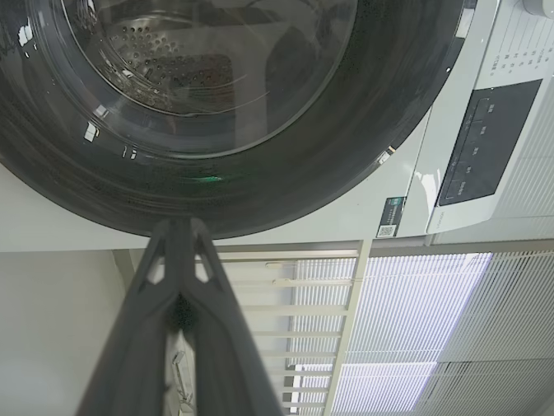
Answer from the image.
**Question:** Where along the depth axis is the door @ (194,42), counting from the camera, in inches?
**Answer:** I'd say 15.4in.

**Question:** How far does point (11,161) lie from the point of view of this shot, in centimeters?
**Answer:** The camera is 36.5cm from point (11,161).

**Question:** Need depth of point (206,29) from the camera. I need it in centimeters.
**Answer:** I'd say 38.5cm.

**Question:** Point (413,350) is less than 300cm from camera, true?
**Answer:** Yes

